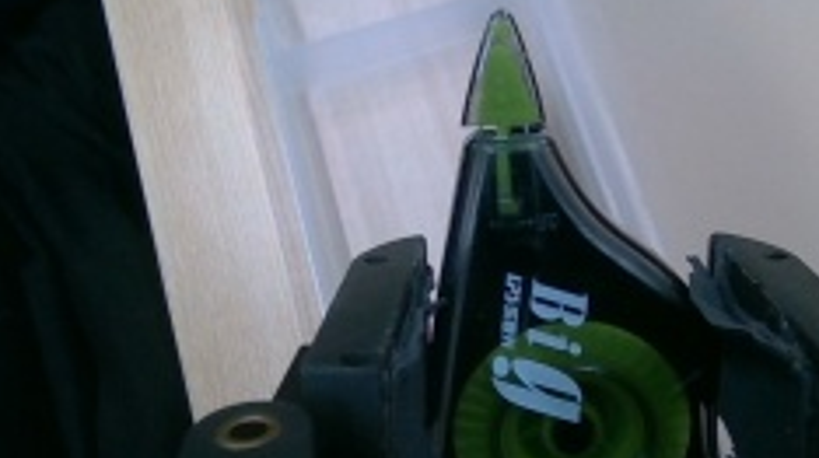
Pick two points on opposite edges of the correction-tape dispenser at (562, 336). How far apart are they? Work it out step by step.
True size ≈ 3.3 cm
Opposite edges: (436, 333), (713, 341)
Apparent size = √((713 - 436)² + (341 - 333)²) = 277 px
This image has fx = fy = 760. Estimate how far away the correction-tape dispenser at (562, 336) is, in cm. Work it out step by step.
Distance = focal length · true size / apparent size = 760 · 3.3 / 277 = 9.1 cm
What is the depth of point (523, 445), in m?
0.088
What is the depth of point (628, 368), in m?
0.087
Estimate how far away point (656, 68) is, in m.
0.212
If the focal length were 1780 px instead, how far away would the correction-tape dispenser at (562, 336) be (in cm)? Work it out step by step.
Distance = focal length · true size / apparent size = 1780 · 3.3 / 277 = 21.2 cm
